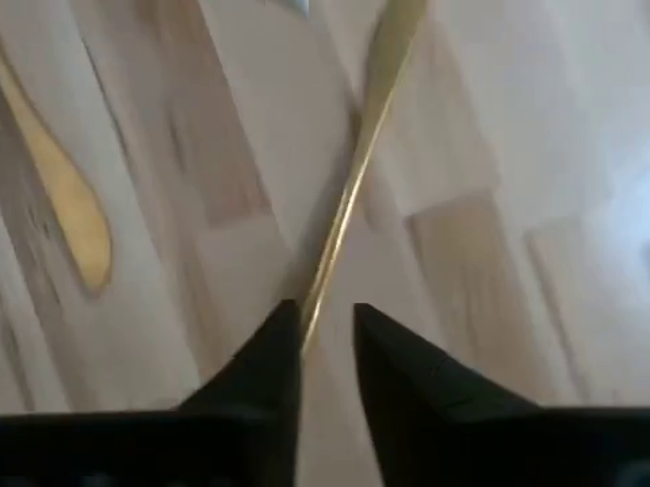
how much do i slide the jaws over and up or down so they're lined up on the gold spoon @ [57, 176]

3.7 inches left and 0.9 inches up

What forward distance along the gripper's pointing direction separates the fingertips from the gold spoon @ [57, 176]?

around 2.2 inches

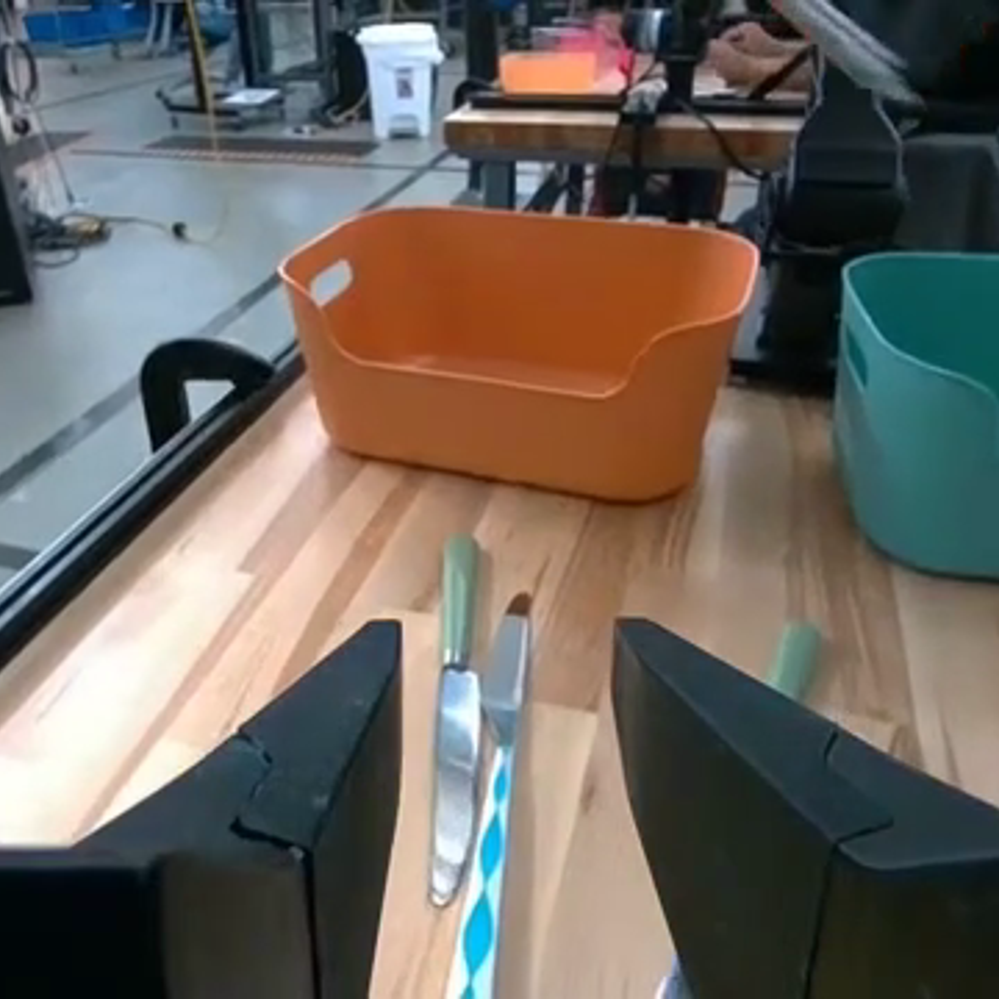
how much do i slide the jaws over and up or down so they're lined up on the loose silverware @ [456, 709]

0.0 inches left and 6.5 inches down

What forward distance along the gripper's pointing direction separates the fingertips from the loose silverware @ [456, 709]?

around 9.8 inches

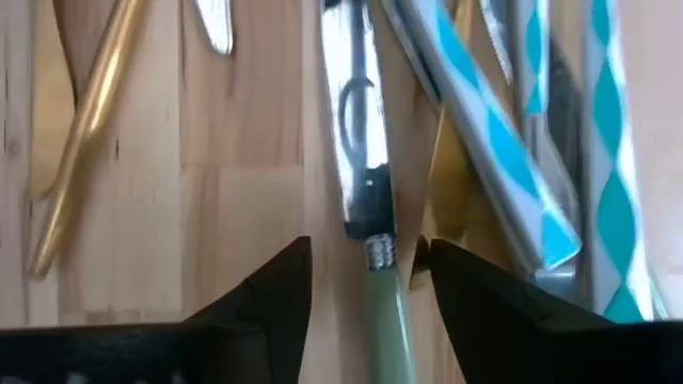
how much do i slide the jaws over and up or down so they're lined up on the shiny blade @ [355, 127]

0.3 inches left and 1.4 inches up

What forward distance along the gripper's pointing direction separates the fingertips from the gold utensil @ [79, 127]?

around 1.0 inches

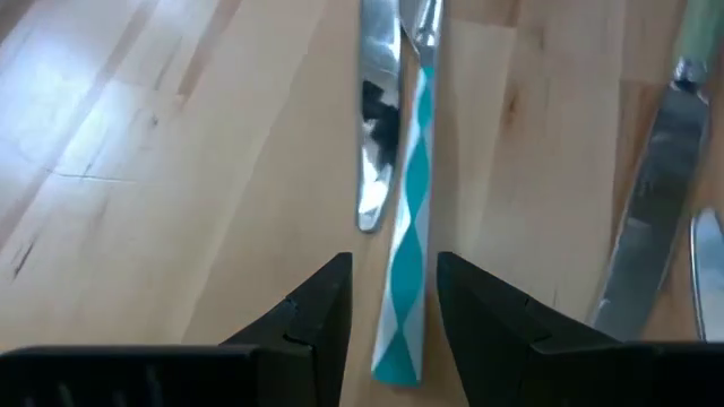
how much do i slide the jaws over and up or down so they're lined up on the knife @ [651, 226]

3.1 inches right and 0.4 inches up

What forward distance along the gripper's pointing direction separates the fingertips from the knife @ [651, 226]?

around 0.3 inches

